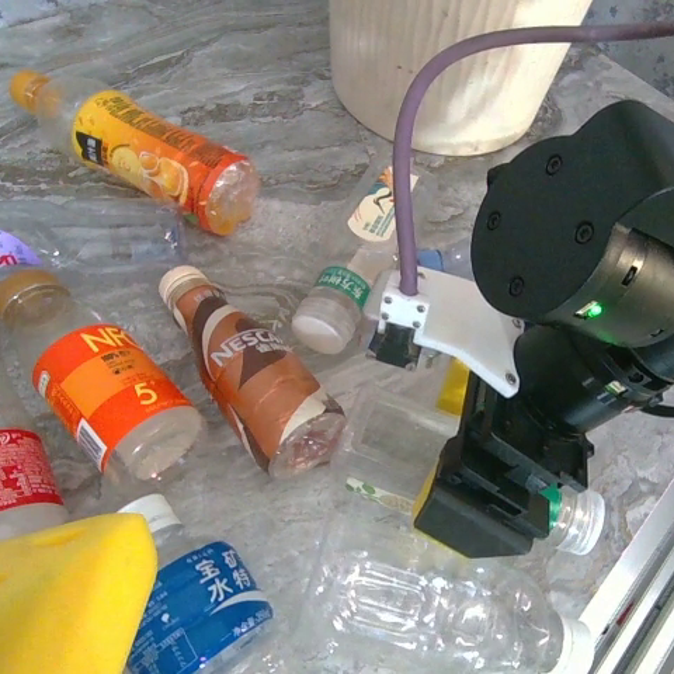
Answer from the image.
> A helper must lay a rope straight from the camera to one object. Which requires the shortest rope, the orange juice bottle at pixel (146, 148) or the blue-labelled bottle at pixel (202, 610)?
The blue-labelled bottle
> If a banner gradually covered the image from the bottom up, which of the orange juice bottle at pixel (146, 148) or the brown bottle at pixel (253, 392) would be hidden first?
The brown bottle
> A lid slides in horizontally and hides the orange juice bottle at pixel (146, 148) only after hiding the brown bottle at pixel (253, 392). From which side of the image does it enter: left or right?
Right
> Scanning this photo from top to bottom, which do you reach first, the brown bottle at pixel (253, 392) or the blue-labelled bottle at pixel (202, 610)?
The brown bottle
> Sliding the brown bottle at pixel (253, 392) straight sideways in the image until it meets the orange juice bottle at pixel (146, 148), which direction would it travel: right or left?
Left
> Assuming grippers parked at each side edge of the image and the closer one picks things up, will the left gripper pick up the blue-labelled bottle at pixel (202, 610)?
Yes
